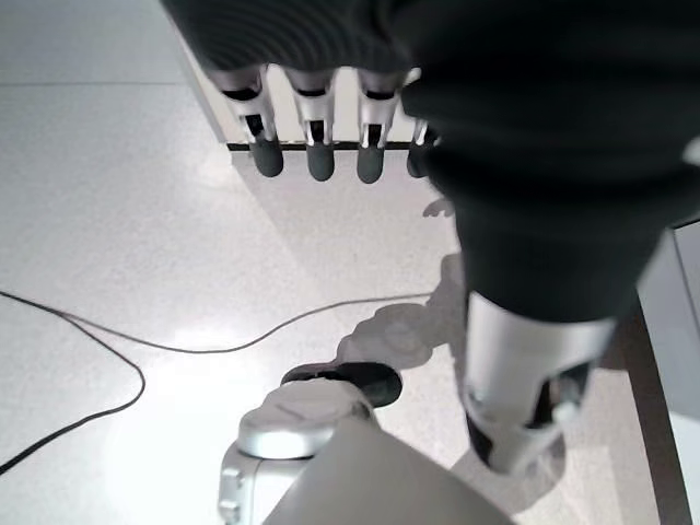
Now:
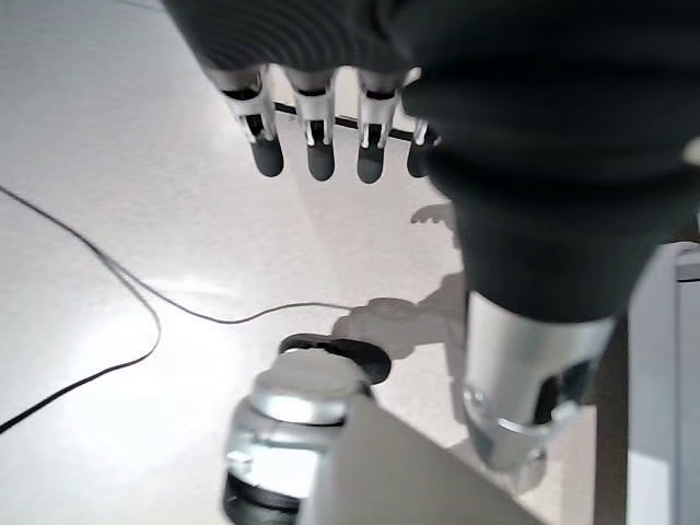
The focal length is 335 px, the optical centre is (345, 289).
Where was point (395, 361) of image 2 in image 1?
[403, 375]
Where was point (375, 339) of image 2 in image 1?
[379, 357]
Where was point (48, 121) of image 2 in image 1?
[18, 212]
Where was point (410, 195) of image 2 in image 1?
[383, 203]
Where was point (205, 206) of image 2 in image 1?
[181, 259]
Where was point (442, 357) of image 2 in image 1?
[452, 360]
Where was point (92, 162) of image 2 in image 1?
[65, 241]
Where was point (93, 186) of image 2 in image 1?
[70, 264]
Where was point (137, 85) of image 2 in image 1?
[97, 159]
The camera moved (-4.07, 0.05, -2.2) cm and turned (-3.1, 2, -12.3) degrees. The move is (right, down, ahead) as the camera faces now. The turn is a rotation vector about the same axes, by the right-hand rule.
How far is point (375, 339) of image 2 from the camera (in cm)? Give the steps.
Same point in image 1: (379, 357)
Lens distortion: small
Corrected for the turn = (379, 357) rotated by (3.1, -2, 12.3) degrees = (354, 343)
Shift in x = 354 - 375 = -21 px
Pixels from centre = 354 - 345 = 9 px
Depth = (focal length × move right - pixels from centre × move ahead) / shift = (335 × (-4.07) - 9 × (-2.2)) / (-21) = (-1363.45 - (-19.8)) / (-21) = -1343.65 / (-21) = 64.0 cm
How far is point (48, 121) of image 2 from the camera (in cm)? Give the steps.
Same point in image 1: (18, 212)
Lens distortion: too large to triangulate
Depth by eye ≈ 64.4 cm
